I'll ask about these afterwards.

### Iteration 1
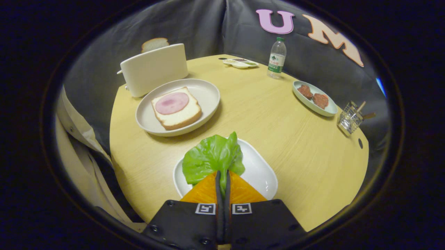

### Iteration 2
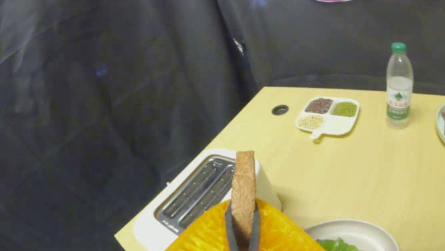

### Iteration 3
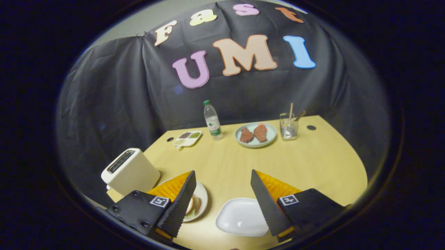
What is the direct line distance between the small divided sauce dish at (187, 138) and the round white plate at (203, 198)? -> The small divided sauce dish at (187, 138) and the round white plate at (203, 198) sit about 432 millimetres from each other.
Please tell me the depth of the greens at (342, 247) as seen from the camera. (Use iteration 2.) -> The distance from the camera to the greens at (342, 247) is 240 millimetres.
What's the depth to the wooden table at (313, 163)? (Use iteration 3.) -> The picture puts the wooden table at (313, 163) at a depth of 306 millimetres.
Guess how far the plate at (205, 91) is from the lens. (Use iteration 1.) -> Relative to the camera, the plate at (205, 91) sits at a depth of 290 millimetres.
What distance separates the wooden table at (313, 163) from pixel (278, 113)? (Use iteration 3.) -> The distance of the wooden table at (313, 163) from pixel (278, 113) is about 481 millimetres.
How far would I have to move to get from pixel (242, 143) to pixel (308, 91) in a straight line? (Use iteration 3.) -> The segment joining pixel (242, 143) and pixel (308, 91) has a length of 586 millimetres.
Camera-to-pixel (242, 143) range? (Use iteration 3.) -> The estimated depth of pixel (242, 143) from the camera is 494 millimetres.
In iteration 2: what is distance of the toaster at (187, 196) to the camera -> Measured from the camera, the toaster at (187, 196) is 293 millimetres away.
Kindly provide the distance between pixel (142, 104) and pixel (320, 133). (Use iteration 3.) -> Pixel (320, 133) lies at a distance from pixel (142, 104) of about 1258 millimetres.
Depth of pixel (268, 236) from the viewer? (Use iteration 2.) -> Pixel (268, 236) lies at roughly 93 millimetres from the camera.
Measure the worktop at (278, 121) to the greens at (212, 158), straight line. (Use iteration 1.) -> Straight-line distance, the worktop at (278, 121) to the greens at (212, 158): 195 millimetres.
